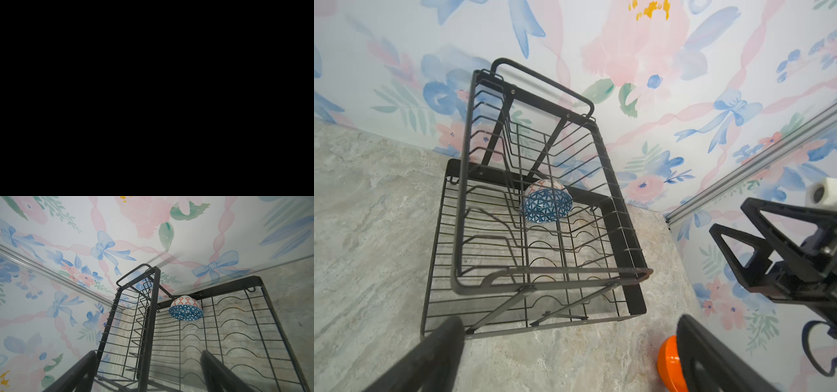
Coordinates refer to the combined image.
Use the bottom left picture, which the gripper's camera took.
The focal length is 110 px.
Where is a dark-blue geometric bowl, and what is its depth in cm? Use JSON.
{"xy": [185, 308], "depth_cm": 34.8}
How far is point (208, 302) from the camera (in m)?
0.387
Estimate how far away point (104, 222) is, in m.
0.335
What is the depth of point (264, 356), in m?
0.248
